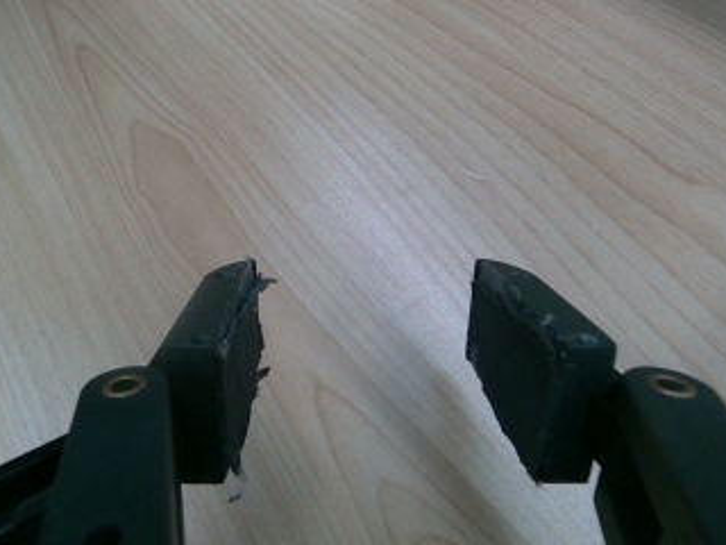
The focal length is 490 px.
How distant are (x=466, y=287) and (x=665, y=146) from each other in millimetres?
81

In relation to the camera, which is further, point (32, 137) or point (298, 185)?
point (32, 137)

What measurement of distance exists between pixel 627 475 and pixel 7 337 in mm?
174

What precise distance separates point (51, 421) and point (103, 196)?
79mm

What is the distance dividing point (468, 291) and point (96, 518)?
0.12 m

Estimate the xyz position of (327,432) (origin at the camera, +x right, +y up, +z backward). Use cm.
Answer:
(-1.0, -4.4, -13.4)

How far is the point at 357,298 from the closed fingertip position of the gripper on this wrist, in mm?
37

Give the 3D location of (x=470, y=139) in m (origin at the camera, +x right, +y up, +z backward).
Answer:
(0.036, 0.045, -0.170)

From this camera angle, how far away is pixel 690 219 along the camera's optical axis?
0.15 metres

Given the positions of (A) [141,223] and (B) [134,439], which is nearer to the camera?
(B) [134,439]

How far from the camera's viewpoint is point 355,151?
6.77 inches

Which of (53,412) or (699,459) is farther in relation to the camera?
(53,412)

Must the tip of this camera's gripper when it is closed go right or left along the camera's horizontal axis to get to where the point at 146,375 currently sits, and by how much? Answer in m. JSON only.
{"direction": "left", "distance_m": 0.031}

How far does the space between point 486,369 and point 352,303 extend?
6.0 cm

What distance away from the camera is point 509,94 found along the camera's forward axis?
177 mm

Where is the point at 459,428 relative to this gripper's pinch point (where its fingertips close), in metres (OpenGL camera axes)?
(0.025, -0.035, -0.020)

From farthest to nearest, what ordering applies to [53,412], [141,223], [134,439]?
[141,223]
[53,412]
[134,439]

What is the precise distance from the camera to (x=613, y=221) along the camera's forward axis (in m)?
0.15

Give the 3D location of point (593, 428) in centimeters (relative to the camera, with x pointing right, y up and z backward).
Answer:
(3.4, -2.3, -7.5)

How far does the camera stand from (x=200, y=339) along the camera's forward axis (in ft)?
0.23

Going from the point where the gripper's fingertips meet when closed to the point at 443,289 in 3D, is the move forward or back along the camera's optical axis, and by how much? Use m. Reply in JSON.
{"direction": "forward", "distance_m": 0.036}

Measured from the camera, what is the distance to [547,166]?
0.16 m

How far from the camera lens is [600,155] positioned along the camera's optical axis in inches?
6.45

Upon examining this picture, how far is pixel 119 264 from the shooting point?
6.33 inches

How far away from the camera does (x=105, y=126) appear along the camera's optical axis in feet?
0.61

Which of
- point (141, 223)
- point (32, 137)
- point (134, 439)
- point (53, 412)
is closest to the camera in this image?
point (134, 439)

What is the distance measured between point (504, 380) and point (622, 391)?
22 millimetres
